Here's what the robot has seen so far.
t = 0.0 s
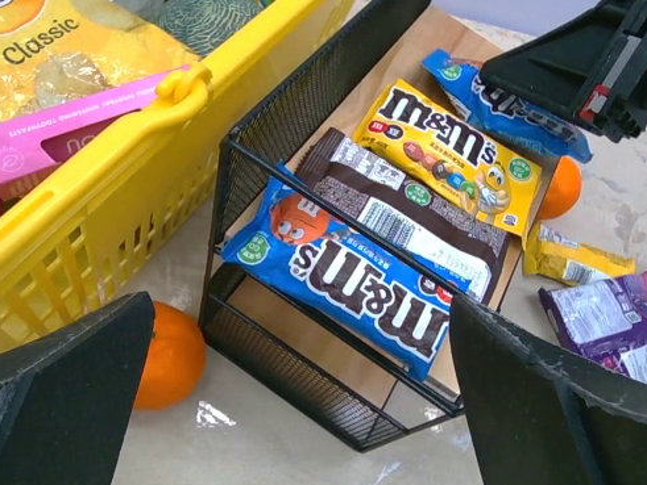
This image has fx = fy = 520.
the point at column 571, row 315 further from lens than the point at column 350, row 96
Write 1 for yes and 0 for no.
1

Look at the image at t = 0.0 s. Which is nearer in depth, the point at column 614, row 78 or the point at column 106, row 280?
The point at column 614, row 78.

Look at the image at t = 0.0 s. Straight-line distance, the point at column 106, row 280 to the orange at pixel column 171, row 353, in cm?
6.5 centimetres.

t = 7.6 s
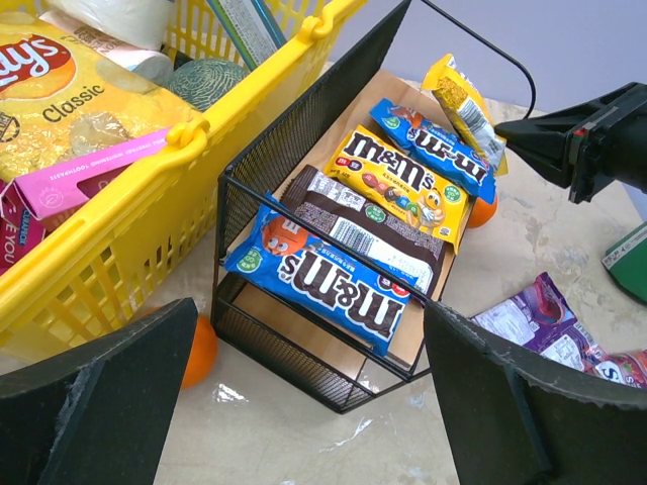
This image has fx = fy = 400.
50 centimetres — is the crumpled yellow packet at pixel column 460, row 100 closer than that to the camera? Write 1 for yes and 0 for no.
1

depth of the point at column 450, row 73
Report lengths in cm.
33.9 centimetres.

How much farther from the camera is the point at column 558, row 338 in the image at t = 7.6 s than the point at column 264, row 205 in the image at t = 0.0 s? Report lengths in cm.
22.4 centimetres.

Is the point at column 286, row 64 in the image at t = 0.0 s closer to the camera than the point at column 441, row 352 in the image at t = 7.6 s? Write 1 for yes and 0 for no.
0

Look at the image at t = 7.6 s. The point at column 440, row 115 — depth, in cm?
41.6 centimetres.

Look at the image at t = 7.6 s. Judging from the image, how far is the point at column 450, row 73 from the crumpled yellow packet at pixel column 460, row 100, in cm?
2.5 centimetres.

